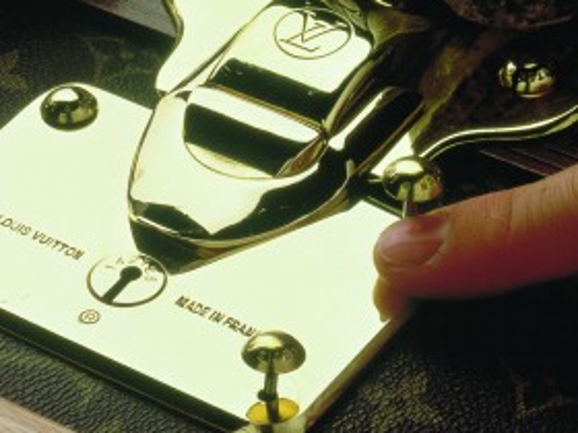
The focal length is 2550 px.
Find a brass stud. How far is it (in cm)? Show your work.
Location: (273, 365)
Endpoints: (271, 423), (275, 330)
Size in pixels = √((275 − 271)² + (423 − 330)²) = 93 px
Physical size ≈ 1.7 cm
Depth = focal length × physical size / size in pixels = 2550 × 1.7 / 93 = 46.6 cm
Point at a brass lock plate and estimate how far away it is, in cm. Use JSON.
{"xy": [122, 295], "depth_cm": 48.1}
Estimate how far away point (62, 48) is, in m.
0.54
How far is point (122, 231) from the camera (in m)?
0.49
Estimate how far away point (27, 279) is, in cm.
48.5
